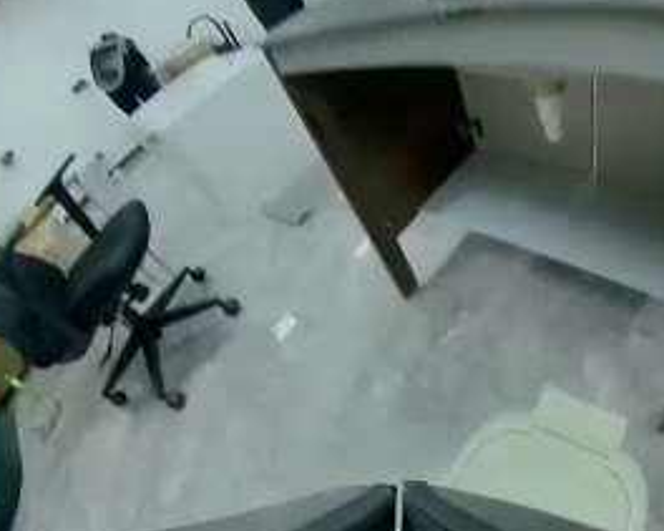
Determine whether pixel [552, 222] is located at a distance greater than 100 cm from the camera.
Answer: no
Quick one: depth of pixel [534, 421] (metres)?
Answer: Looks like 0.377 m.
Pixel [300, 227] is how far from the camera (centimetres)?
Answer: The camera is 163.2 cm from pixel [300, 227].
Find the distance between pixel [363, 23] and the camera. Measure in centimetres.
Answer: Close to 41.1 cm.
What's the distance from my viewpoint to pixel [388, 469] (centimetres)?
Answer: 80.2 cm from the camera.
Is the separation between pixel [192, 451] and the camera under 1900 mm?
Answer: yes
